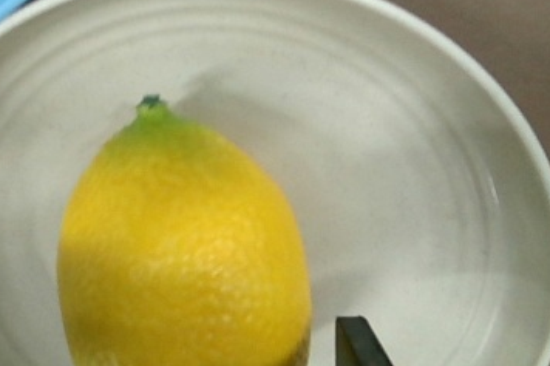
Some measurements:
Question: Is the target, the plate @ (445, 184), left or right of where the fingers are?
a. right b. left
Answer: a

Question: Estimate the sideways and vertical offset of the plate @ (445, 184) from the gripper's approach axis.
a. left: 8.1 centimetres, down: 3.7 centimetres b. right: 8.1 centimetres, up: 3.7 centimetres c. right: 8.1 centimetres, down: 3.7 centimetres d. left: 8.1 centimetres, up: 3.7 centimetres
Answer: b

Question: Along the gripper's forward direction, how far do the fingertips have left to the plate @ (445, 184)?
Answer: 1.0 centimetres

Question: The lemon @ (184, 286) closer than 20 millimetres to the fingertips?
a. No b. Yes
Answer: a

